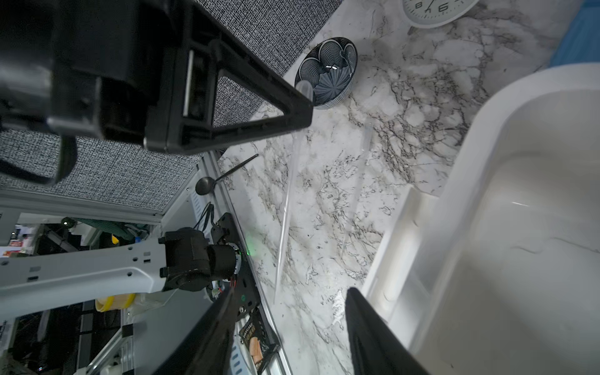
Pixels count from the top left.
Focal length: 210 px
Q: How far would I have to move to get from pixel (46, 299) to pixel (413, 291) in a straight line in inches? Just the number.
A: 14.9
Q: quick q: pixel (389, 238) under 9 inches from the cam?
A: yes
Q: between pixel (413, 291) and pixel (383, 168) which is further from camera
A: pixel (383, 168)
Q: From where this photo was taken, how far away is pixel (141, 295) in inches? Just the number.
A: 24.8
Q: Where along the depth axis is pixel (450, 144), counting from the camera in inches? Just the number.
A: 10.6
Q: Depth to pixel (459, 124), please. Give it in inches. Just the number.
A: 10.5
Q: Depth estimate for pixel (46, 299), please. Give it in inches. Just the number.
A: 9.5
